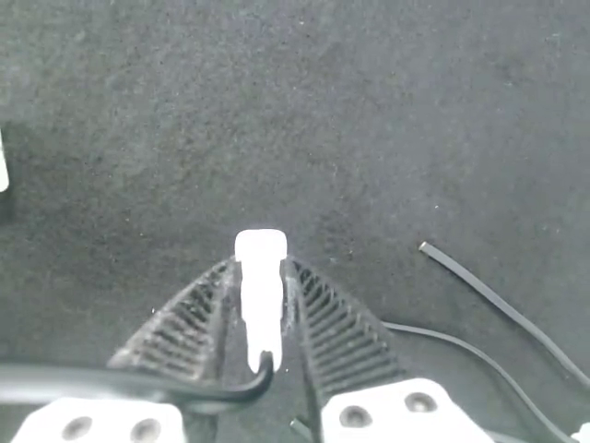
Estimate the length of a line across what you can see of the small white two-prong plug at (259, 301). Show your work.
Real span: about 1.3 cm
Edges: (241, 301), (282, 301)
Span in the image = 282 - 241 = 41 px
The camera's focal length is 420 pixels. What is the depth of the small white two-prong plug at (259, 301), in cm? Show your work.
Distance = focal length * real span / span in the image = 420 * 1.3 / 41 = 13.3 cm
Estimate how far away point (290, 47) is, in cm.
18.2
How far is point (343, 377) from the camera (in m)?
0.09
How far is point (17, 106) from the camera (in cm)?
16.9
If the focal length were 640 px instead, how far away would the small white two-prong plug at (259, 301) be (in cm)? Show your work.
Distance = focal length * real span / span in the image = 640 * 1.3 / 41 = 20.3 cm
